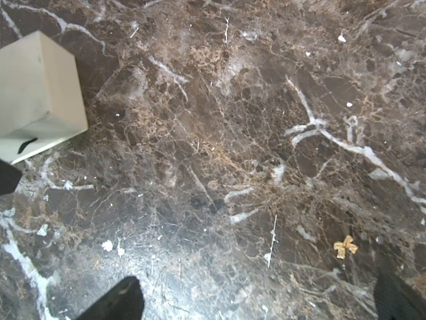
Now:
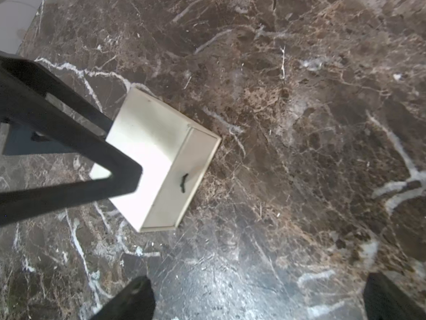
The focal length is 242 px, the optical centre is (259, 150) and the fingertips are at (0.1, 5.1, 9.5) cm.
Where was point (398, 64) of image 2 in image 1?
[309, 45]
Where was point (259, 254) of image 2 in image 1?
[194, 180]
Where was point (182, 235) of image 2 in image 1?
[119, 168]
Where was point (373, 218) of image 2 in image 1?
[283, 149]
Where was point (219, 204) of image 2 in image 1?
[159, 141]
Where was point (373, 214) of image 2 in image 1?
[283, 147]
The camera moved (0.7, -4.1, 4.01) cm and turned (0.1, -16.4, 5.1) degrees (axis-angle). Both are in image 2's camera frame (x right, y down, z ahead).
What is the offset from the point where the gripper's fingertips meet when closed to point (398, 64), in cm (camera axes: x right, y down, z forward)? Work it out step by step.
Match in image 1: (309, 45)
Lens distortion: small, but non-square pixels can throw off triangulation
Depth ≈ 15.2 cm
Right of the camera ≈ 8.8 cm
Down from the camera ≈ -5.0 cm
From the fingertips = (right, down, depth) − fingertips = (8.8, -5.0, 15.2) − (0.1, 5.1, 9.5) = (8.7, -10.1, 5.7) cm
If I closed now, would that point be between the fingertips? no
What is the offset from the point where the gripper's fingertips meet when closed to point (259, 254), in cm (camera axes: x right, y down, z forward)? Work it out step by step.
Match in image 1: (194, 180)
Lens distortion: small
Corrected for the turn = (194, 180) rotated by (-0.1, 16.4, -5.1) degrees = (267, 182)
Shift in y = 182 − 254 = -72 px
Pixels from centre = 182 − 150 = 32 px
Depth = (focal length × move down − pixels from centre × move ahead) / shift = (242 × (-4.1) − 32 × 4.01) / (-72) = (-992.2 − 128.32) / (-72) = -1120.52 / (-72) = 15.6 cm
Right of the camera ≈ 0.0 cm
Down from the camera ≈ 6.3 cm
From the fingertips = (right, down, depth) − fingertips = (0.0, 6.3, 15.6) − (0.1, 5.1, 9.5) = (-0.1, 1.2, 6.1) cm
If I closed now, would that point be between the fingertips? no
